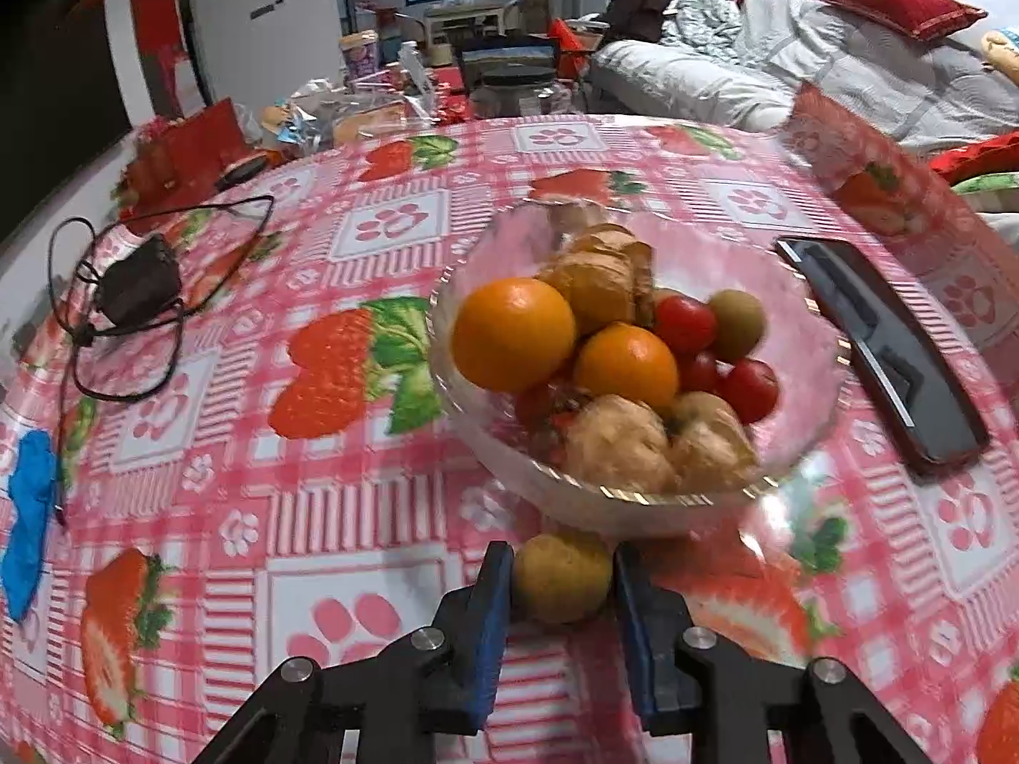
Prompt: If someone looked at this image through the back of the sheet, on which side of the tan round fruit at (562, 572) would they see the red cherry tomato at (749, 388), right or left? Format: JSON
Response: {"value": "left"}

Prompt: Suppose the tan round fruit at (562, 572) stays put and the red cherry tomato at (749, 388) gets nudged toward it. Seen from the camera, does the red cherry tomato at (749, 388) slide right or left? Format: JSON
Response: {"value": "left"}

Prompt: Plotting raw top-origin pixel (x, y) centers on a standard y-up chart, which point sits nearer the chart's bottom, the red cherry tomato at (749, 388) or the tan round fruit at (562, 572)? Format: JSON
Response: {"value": "the red cherry tomato"}

